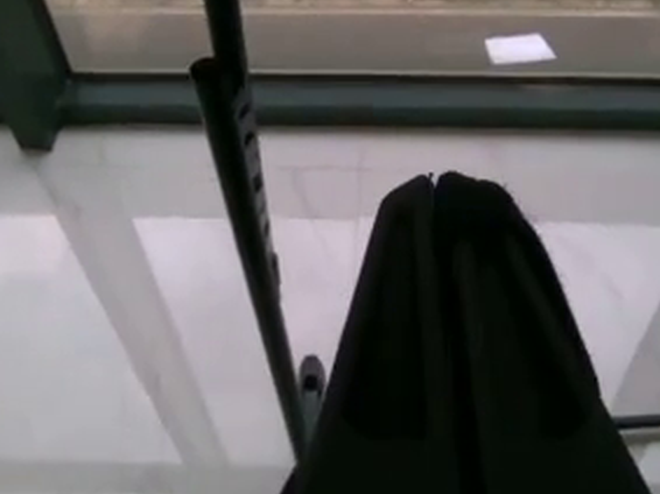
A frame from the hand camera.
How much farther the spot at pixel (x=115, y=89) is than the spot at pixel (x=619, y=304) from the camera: 0.32 metres.
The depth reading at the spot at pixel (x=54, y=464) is 1.12 metres.
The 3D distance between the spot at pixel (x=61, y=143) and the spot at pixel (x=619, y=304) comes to 1.09 metres.
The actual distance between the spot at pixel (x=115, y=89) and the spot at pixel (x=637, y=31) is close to 1.04 metres.
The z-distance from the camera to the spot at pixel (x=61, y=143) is 1.53 metres.
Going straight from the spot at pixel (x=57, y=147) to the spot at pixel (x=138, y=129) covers 0.16 metres.
